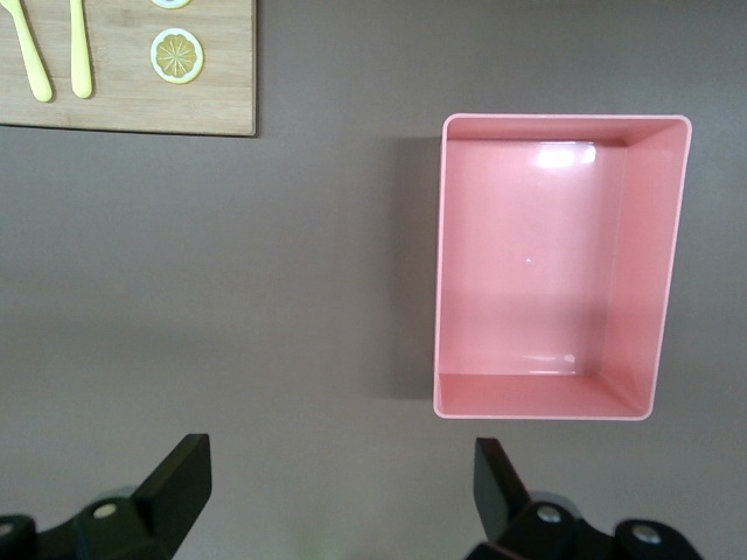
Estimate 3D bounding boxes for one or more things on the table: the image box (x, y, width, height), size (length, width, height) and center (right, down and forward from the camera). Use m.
- pink plastic bin: [434, 114, 257, 306], [0.323, 0.235, 0.085], [0.195, -0.012, 0.513] m

